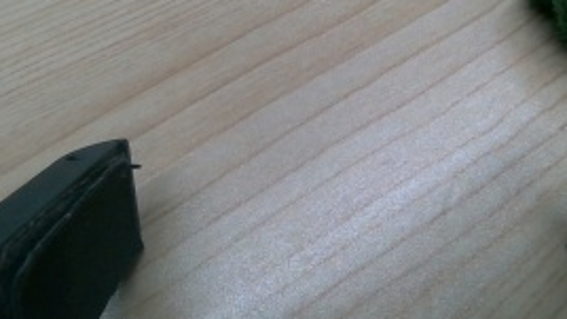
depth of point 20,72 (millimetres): 116
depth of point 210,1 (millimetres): 123
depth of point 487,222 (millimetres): 95
